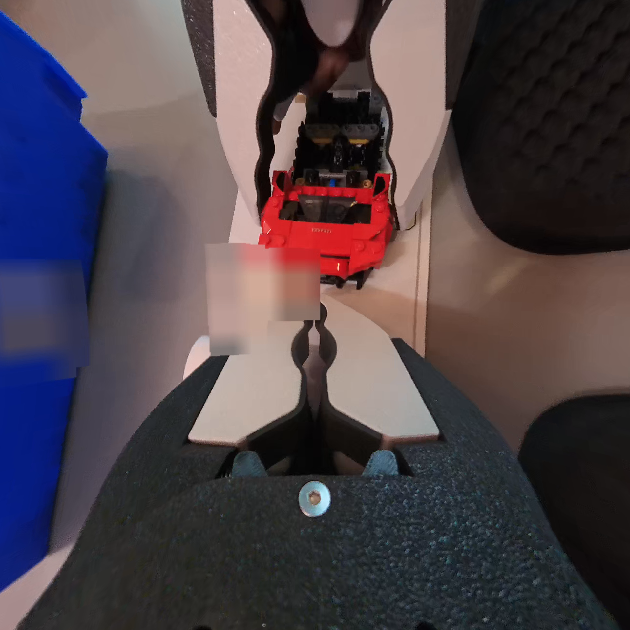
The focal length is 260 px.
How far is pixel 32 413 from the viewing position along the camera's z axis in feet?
0.48

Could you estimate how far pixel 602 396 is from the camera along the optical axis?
129mm

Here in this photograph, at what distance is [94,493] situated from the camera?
15.6cm

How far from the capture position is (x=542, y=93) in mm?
148

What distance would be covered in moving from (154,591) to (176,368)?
0.14 metres

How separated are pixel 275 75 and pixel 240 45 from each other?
0.02 metres

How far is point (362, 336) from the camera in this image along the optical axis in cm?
9.7

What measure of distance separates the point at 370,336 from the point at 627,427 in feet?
0.41

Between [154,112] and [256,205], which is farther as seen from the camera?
[154,112]

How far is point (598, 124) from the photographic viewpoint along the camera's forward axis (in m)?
0.14

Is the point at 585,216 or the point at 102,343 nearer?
the point at 585,216

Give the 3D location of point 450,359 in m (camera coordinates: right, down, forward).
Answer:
(0.074, 0.024, 0.146)

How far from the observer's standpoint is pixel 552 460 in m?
0.12

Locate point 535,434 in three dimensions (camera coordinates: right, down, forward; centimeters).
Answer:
(10.8, 5.8, 12.9)

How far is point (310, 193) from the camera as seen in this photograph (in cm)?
15.5

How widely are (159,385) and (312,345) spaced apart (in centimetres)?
9.9

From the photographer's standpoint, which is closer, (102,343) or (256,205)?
(256,205)
